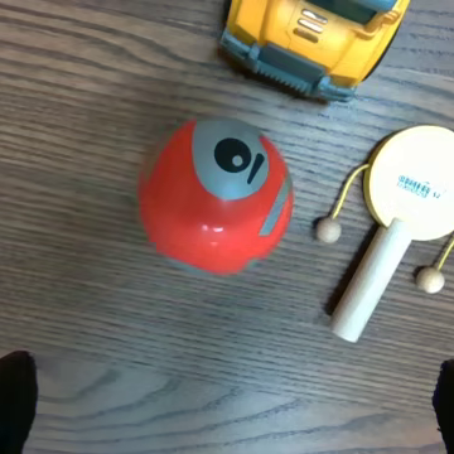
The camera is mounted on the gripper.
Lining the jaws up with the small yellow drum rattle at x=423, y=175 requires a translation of 8.1 centimeters right and 1.4 centimeters up.
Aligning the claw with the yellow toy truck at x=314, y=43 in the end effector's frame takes 2.6 centimeters right and 6.8 centimeters up.
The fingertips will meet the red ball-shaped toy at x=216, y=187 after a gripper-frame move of 0.6 centimeters left, 2.7 centimeters up and 5.0 centimeters forward.
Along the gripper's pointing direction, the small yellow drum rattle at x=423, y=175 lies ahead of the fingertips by 9.9 centimeters.
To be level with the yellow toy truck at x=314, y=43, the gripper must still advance 7.9 centimeters.
